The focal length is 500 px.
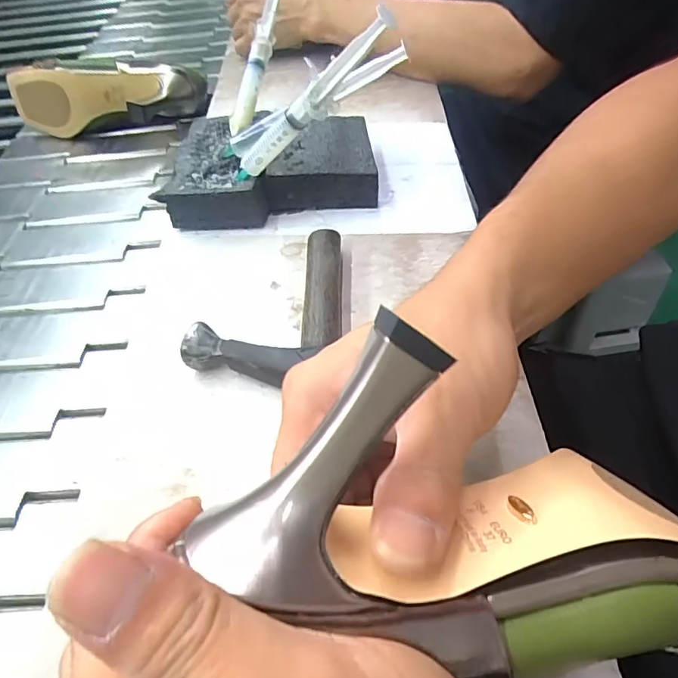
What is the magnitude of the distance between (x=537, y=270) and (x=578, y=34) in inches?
15.73

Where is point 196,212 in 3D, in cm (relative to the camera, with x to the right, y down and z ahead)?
(-11.1, -9.9, 39.8)

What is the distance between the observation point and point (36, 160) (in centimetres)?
64.7

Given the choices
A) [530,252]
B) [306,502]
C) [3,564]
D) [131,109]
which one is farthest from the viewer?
[131,109]

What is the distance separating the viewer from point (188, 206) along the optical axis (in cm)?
39.5

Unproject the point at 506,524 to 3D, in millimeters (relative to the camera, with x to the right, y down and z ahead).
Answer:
(54, 60, 157)

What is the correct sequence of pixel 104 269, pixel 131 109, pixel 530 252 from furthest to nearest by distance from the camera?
pixel 131 109 > pixel 104 269 > pixel 530 252

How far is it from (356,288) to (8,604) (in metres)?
0.283

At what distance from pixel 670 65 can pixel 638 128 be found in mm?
77

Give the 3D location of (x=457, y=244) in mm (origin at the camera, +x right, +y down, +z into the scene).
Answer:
(89, -70, 371)

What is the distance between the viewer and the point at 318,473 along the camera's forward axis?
13.6 cm

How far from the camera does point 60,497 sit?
1.093ft

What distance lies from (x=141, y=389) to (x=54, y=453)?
75 millimetres

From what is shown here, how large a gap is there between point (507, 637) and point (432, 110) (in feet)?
1.603

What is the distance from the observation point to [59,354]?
0.421m

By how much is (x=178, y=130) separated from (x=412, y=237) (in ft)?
1.440

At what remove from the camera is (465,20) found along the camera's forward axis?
50.7 cm

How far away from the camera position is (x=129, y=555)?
0.110 m

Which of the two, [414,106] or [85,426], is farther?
[414,106]

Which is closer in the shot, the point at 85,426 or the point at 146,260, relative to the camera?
the point at 85,426

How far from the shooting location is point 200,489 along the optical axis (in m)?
0.264

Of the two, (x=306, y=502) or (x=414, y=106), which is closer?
(x=306, y=502)

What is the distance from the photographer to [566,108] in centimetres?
66.5
